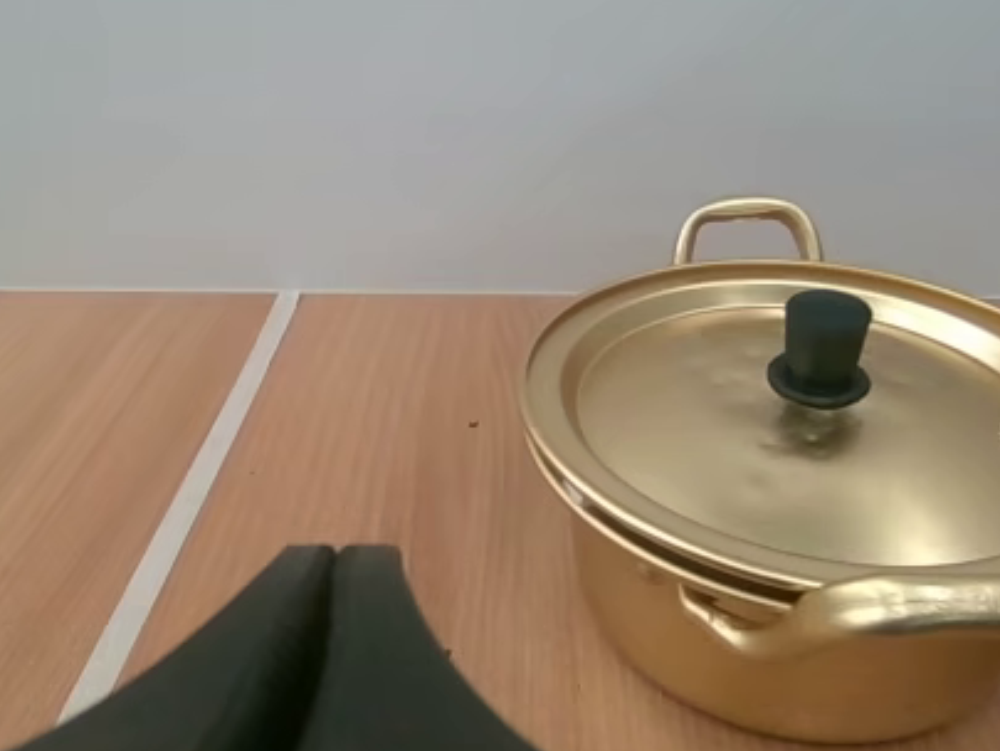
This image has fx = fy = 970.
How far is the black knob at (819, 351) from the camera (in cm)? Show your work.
Physical size: about 3.3 cm
Endpoints: (819, 290), (819, 408)
Size in the image = 408 - 290 = 118 px
Depth = focal length * physical size / size in the image = 970 * 3.3 / 118 = 27.1 cm
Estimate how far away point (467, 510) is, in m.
0.35
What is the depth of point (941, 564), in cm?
21.9
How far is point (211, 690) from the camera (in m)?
0.08
